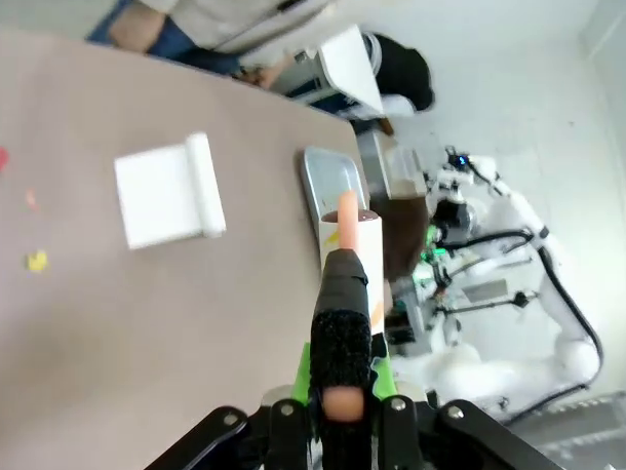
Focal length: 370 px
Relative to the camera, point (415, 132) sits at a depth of 365.4 cm.
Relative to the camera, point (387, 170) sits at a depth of 207.2 cm.
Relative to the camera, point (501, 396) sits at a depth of 81.8 cm.
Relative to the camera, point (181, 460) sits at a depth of 7.2 cm.
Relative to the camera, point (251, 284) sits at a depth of 56.1 cm.
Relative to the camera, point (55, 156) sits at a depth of 31.1 cm.
